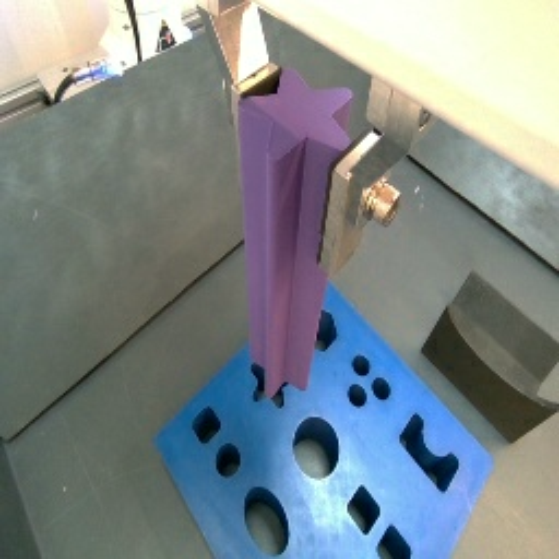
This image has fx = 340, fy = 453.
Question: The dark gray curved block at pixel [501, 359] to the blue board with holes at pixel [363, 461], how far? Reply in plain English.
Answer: Around 23.1 centimetres.

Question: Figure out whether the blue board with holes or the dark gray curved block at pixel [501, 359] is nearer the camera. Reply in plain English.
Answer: The blue board with holes.

